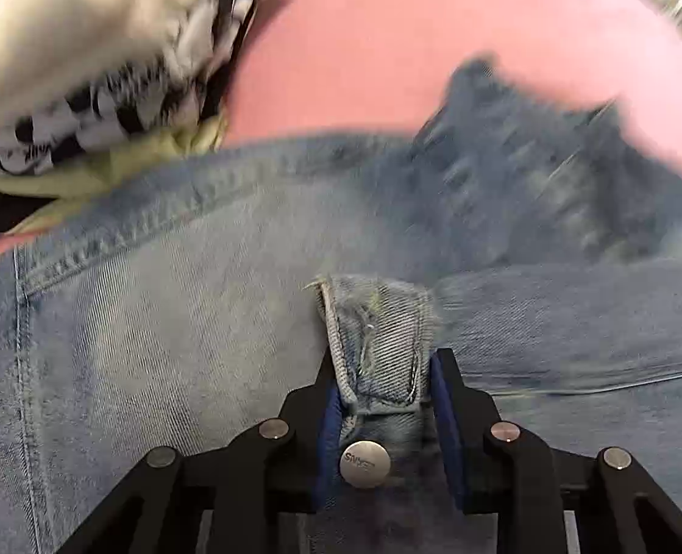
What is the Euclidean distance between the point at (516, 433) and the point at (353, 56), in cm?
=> Around 24.0 centimetres.
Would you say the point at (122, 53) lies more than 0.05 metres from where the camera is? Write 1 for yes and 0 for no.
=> 1
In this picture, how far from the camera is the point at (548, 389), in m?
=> Estimated at 0.125 metres.
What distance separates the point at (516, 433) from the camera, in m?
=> 0.073 metres from the camera.
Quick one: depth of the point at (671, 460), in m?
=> Roughly 0.114 metres from the viewpoint.
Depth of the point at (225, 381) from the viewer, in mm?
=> It's roughly 122 millimetres from the lens.
